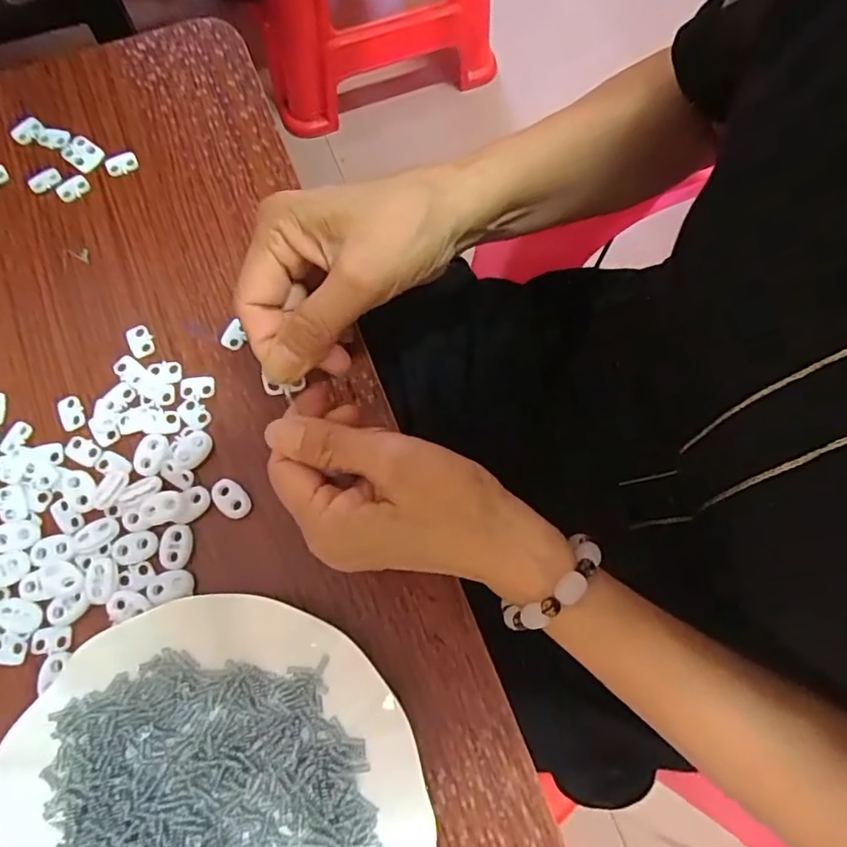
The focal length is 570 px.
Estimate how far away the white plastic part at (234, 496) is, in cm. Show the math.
Edge pixels: (217, 481), (245, 517)
Actual size ≈ 2.4 cm
Apparent size = √((245 - 217)² + (517 - 481)²) = 46 px
Depth = focal length · actual size / apparent size = 570 · 2.4 / 46 = 29.7 cm
